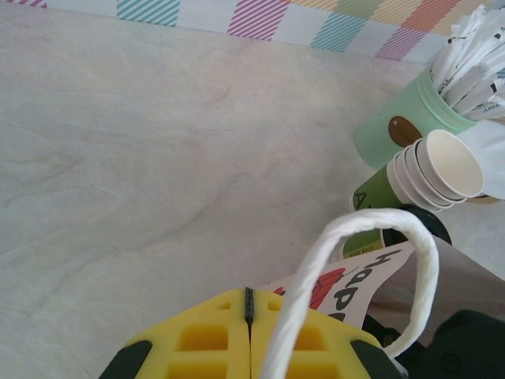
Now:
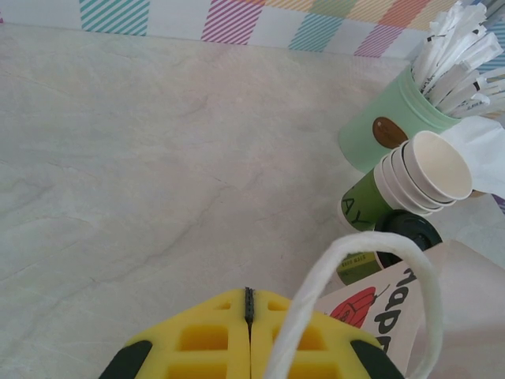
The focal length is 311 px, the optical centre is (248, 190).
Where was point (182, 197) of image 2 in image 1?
[201, 180]
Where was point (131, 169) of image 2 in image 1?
[155, 150]
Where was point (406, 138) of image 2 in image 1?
[421, 136]
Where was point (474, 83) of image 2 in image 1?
[491, 85]
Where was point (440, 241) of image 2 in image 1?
[448, 237]
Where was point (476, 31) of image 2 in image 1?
[497, 36]
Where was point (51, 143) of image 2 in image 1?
[84, 120]
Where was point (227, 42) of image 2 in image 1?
[252, 36]
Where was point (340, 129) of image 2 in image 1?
[356, 128]
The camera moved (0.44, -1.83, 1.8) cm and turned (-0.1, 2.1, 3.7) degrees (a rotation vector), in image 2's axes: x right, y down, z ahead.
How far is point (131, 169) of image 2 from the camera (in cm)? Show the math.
Match in image 1: (155, 150)
Lens distortion: small
With the camera's turn undone = (155, 150) rotated by (0.1, -2.1, -3.7) degrees = (140, 155)
Shift in y = 155 - 169 = -14 px
Pixels from centre = 155 - 190 = -35 px
Depth = (focal length * move down - pixels from centre * move ahead) / shift = (311 * (-1.83) - (-35) * 1.8) / (-14) = (-569.13 - (-63)) / (-14) = -506.13 / (-14) = 36.2 cm
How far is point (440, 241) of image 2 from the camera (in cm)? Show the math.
Match in image 1: (448, 237)
Lens distortion: small
With the camera's turn undone = (448, 237) rotated by (0.1, -2.1, -3.7) degrees = (435, 223)
Shift in y = 223 - 241 = -18 px
Pixels from centre = 223 - 190 = 33 px
Depth = (focal length * move down - pixels from centre * move ahead) / shift = (311 * (-1.83) - 33 * 1.8) / (-18) = (-569.13 - 59.4) / (-18) = -628.53 / (-18) = 34.9 cm
